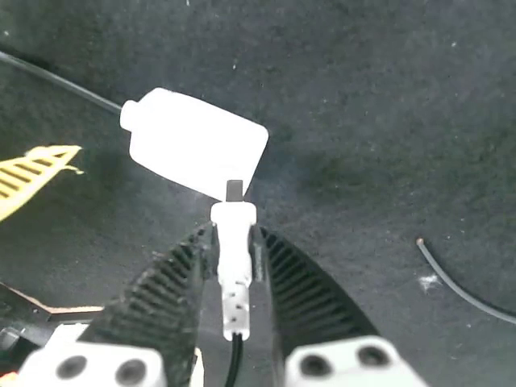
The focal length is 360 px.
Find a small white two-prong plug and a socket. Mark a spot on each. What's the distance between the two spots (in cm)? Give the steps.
Small white two-prong plug: pixel (234, 241), depth: about 11.9 cm
Socket: pixel (197, 144), depth: about 14.0 cm
Difference in the image plane: about 3.7 cm
Depth difference = 14.0 - 11.9 = 2.1 cm
Total distance = sqrt(difference in the image plane^2 + depth difference^2) = sqrt(3.7^2 + 2.1^2) = 4.3 cm
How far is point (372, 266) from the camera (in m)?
0.185
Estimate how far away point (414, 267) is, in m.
0.182
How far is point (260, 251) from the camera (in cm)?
11.7
